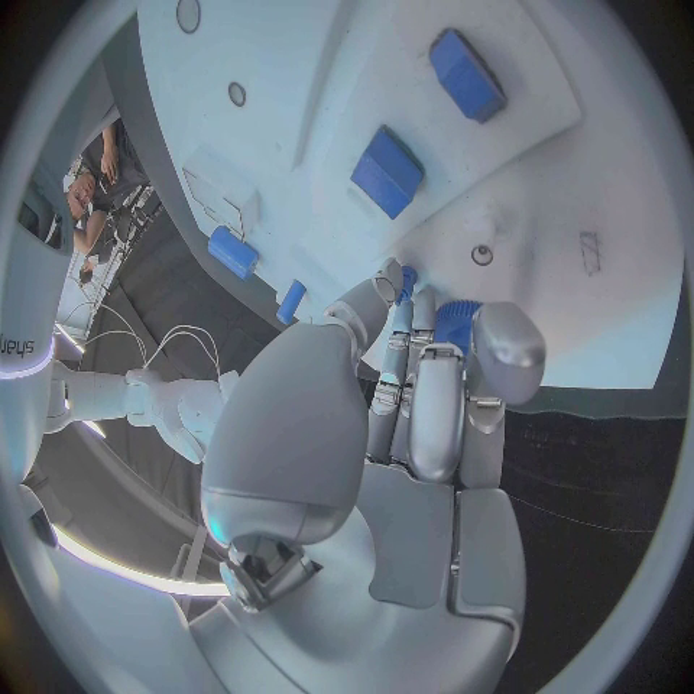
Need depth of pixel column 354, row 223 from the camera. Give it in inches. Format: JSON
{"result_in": 4.2}
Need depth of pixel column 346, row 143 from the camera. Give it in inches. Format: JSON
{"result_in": 2.7}
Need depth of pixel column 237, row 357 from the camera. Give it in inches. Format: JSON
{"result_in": 44.2}
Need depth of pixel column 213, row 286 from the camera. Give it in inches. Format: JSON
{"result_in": 44.9}
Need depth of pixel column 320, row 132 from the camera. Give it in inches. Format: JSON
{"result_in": 2.7}
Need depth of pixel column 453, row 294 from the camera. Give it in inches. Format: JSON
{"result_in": 4.4}
